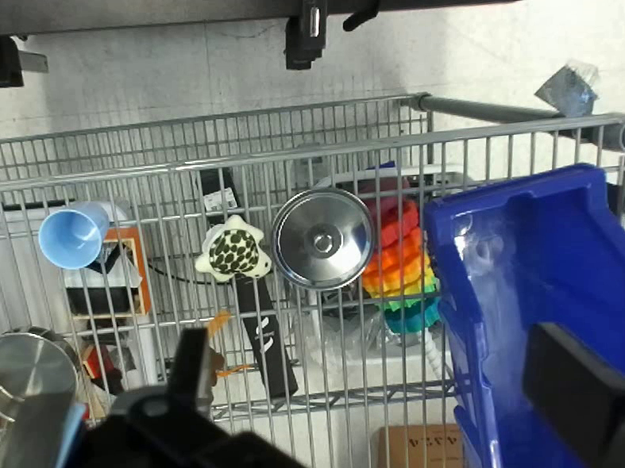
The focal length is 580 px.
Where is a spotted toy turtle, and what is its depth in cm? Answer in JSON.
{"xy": [234, 248], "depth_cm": 52.6}
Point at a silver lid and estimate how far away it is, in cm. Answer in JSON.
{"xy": [324, 237], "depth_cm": 53.2}
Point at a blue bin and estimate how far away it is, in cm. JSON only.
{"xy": [561, 262], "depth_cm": 51.2}
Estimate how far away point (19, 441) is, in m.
0.10
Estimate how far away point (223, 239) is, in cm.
52.3
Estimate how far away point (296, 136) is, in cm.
120.6
